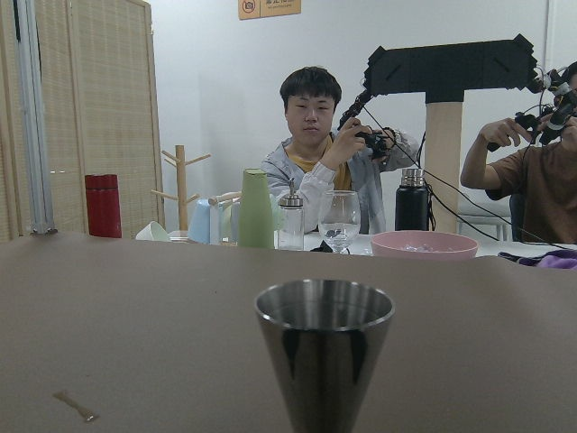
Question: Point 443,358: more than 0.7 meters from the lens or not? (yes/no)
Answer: no

